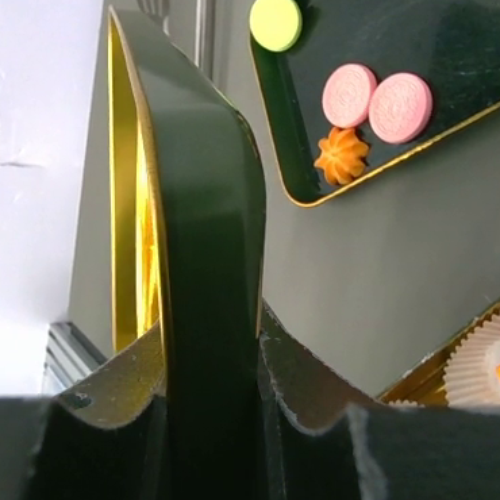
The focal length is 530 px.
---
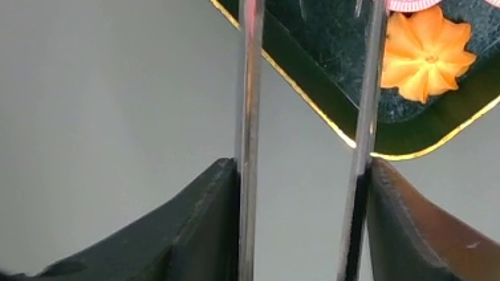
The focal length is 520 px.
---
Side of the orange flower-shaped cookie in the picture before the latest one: right.
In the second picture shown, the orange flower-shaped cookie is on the right.
